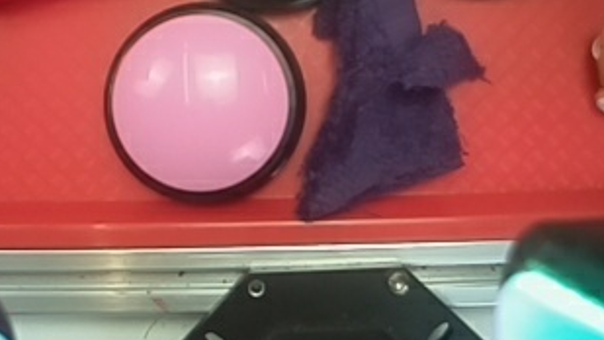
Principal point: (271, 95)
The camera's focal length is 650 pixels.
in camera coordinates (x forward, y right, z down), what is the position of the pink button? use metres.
0.260, -0.026, 0.002
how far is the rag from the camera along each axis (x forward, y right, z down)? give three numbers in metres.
0.264, 0.049, -0.003
